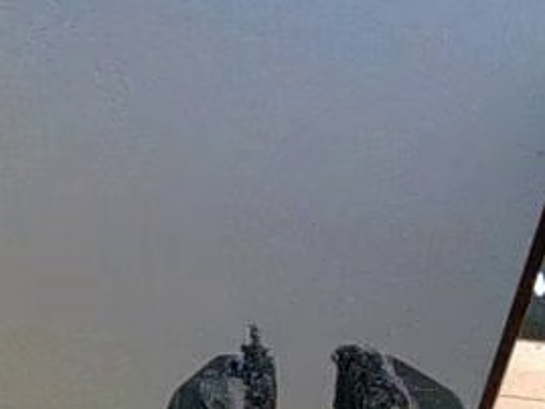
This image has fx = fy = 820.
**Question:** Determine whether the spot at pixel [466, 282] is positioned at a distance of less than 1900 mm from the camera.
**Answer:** Yep

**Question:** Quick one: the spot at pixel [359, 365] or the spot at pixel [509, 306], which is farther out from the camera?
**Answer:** The spot at pixel [509, 306], it's more distant.

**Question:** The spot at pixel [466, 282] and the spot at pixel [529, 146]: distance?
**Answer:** About 165 mm, straight-line.

